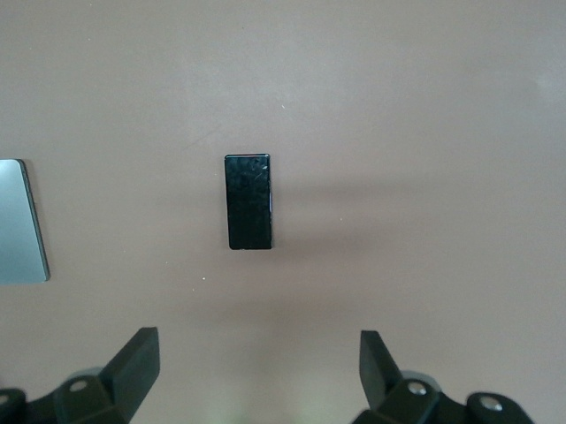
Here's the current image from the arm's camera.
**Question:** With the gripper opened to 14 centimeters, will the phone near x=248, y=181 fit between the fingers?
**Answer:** Yes

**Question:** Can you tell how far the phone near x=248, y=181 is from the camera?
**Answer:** Somewhere near 54.8 centimeters.

